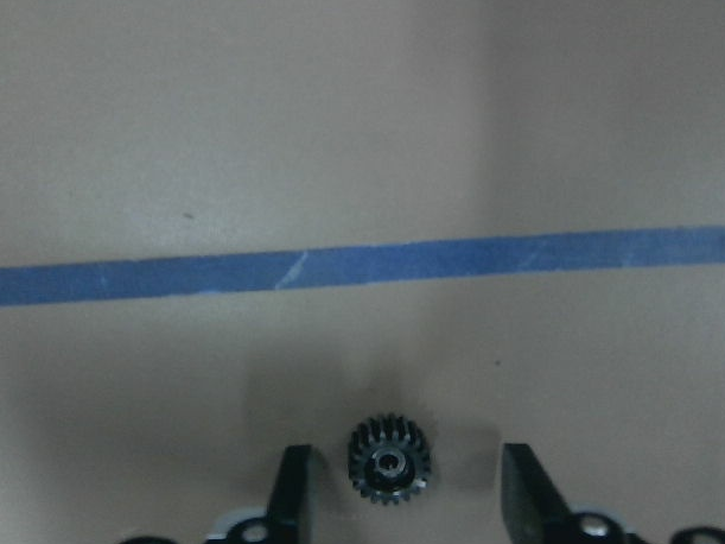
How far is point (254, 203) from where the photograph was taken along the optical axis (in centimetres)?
13.8

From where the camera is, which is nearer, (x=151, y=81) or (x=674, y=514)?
(x=151, y=81)

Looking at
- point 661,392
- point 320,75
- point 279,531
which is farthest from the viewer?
point 661,392

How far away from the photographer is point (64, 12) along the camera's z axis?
0.417 ft

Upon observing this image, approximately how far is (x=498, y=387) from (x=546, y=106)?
0.245ft

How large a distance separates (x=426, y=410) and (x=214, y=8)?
0.376 ft

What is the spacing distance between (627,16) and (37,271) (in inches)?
6.22

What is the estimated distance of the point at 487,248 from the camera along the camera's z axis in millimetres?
142

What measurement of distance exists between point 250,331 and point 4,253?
6.5cm

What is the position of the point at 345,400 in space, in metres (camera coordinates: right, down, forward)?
(-0.005, 0.035, 0.151)

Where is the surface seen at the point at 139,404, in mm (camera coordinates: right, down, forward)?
(-60, 36, 149)

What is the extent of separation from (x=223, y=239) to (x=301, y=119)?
0.036m

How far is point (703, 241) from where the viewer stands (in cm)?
14.4

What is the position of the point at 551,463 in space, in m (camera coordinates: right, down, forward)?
(0.054, 0.055, 0.157)

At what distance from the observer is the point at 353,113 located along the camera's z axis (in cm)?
13.4

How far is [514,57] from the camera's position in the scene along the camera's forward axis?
0.434 feet

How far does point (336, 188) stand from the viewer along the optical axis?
0.452 feet

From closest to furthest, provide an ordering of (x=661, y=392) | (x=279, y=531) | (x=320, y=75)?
(x=279, y=531) → (x=320, y=75) → (x=661, y=392)

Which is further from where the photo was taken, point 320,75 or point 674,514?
point 674,514

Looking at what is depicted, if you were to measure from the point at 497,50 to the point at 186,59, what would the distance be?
0.074 metres

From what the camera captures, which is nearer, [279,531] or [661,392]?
[279,531]

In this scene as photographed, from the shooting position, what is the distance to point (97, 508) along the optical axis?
0.511 ft

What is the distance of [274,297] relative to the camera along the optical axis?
0.471ft
